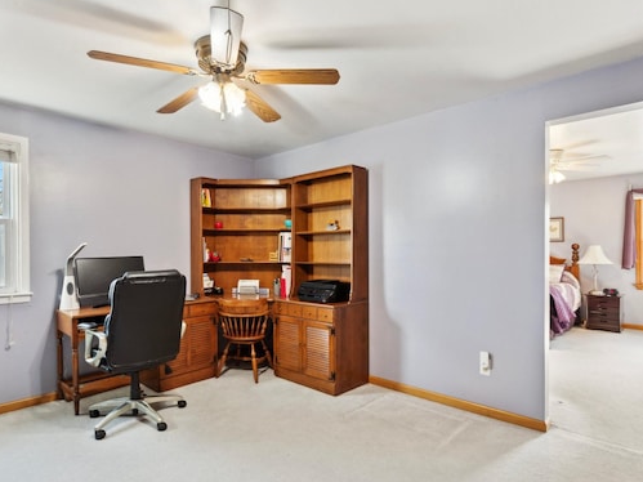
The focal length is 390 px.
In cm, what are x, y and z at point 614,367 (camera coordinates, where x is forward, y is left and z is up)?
(423, -305, -133)

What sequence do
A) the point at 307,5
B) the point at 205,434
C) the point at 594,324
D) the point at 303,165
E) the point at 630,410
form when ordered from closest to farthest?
the point at 307,5 → the point at 205,434 → the point at 630,410 → the point at 303,165 → the point at 594,324

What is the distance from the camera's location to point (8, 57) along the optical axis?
2199mm

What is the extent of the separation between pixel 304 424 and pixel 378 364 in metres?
1.11

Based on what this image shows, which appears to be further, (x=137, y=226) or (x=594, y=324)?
(x=594, y=324)

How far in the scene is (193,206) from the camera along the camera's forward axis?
416 cm

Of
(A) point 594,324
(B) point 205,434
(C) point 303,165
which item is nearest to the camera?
(B) point 205,434

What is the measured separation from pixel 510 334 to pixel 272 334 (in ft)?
7.58

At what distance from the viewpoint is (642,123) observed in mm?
3776

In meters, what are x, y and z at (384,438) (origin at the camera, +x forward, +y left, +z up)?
(2.62, -0.42, -1.32)

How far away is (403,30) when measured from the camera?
2061mm

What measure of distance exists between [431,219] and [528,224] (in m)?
0.75

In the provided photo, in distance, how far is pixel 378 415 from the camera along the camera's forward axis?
3.00 metres

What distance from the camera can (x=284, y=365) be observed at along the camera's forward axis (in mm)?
3784

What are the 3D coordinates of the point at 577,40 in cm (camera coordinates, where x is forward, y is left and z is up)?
(223, -141, 110)

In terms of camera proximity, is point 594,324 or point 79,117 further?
point 594,324

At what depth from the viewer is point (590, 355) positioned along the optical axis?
4728mm

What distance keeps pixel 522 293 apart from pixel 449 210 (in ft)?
2.74

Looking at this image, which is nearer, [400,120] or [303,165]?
[400,120]

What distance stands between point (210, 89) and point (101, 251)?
2232mm

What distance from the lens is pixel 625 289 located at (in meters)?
6.30

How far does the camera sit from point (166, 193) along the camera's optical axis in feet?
13.1

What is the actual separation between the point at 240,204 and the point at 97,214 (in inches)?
59.3
